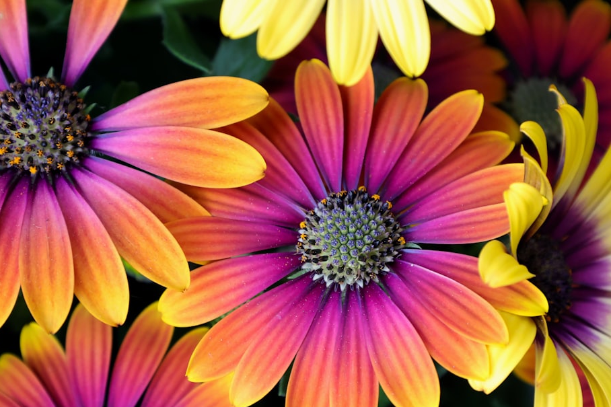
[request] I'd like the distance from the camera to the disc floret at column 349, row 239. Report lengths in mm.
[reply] 187 millimeters
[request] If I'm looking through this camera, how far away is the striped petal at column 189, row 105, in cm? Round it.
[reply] 17 centimeters
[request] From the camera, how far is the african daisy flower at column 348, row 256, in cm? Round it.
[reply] 19 centimeters
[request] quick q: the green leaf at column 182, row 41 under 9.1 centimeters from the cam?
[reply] no
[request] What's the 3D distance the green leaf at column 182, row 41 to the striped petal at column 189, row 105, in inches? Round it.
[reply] 1 inch
